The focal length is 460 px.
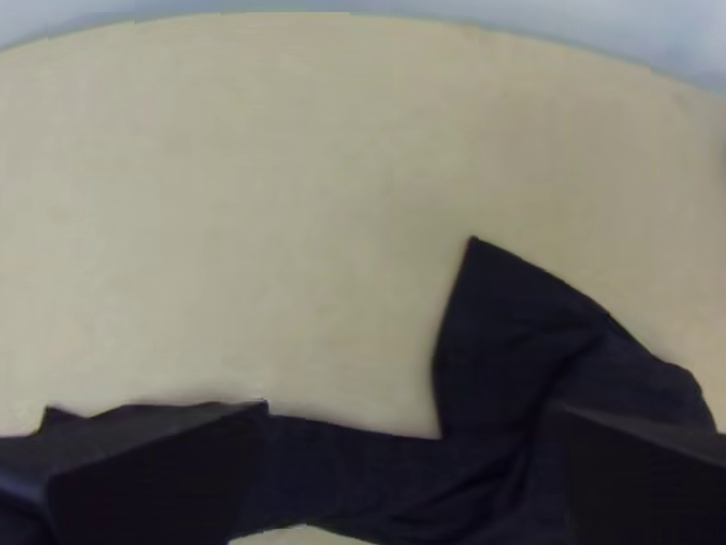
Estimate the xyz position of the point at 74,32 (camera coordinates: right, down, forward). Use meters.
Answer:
(-0.291, -0.240, 0.351)

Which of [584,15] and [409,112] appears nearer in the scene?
[409,112]

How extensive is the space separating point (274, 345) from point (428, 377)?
109 mm

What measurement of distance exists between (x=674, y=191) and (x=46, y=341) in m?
0.604

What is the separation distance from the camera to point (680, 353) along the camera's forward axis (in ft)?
1.196

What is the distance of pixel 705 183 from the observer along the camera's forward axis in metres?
0.440

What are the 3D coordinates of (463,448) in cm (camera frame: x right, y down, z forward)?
(6.8, 12.2, 29.9)

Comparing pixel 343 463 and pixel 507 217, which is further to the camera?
pixel 507 217

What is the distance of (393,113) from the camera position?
0.377 metres

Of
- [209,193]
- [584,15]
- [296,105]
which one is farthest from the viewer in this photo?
[584,15]

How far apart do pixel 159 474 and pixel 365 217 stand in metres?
0.293

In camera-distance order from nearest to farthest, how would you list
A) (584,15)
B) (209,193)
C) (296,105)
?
(209,193), (296,105), (584,15)

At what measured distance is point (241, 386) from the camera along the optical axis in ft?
0.968

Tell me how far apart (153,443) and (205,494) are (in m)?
0.020

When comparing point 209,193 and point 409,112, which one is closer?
point 209,193

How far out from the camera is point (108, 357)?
0.284 metres

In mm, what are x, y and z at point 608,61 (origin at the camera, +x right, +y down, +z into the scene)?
(289, -262, 463)

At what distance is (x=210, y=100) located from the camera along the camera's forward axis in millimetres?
352

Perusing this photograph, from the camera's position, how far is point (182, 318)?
30.1cm

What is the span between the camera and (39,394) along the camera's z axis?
0.871ft

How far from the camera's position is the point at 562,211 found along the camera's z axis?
381 mm

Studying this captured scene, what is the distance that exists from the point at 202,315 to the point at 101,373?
0.279ft

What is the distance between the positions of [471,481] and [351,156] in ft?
0.846
